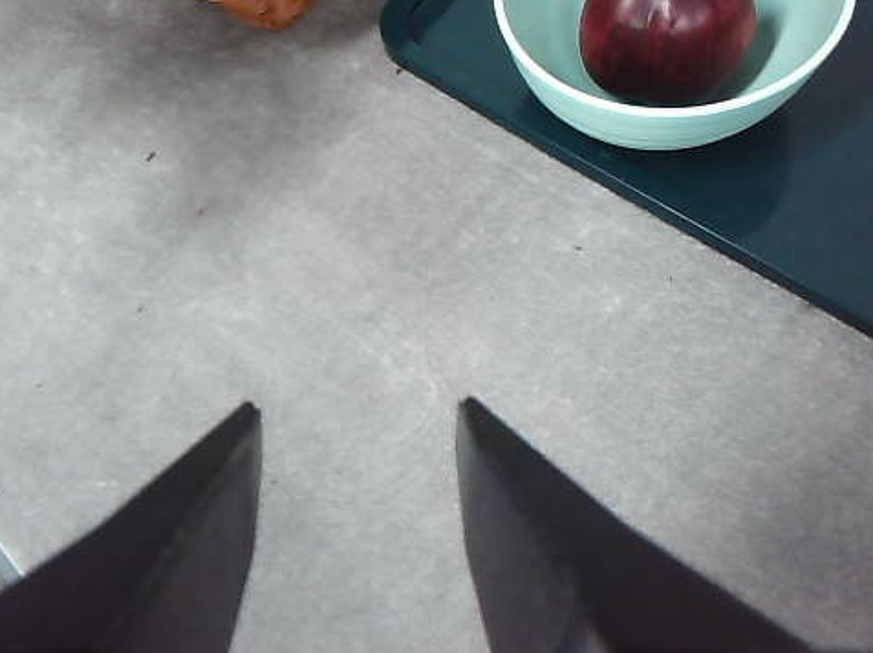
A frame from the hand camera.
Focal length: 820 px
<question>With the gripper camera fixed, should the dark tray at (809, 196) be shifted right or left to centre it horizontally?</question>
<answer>left</answer>
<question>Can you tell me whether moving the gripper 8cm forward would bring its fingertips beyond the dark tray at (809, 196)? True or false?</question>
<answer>False.</answer>
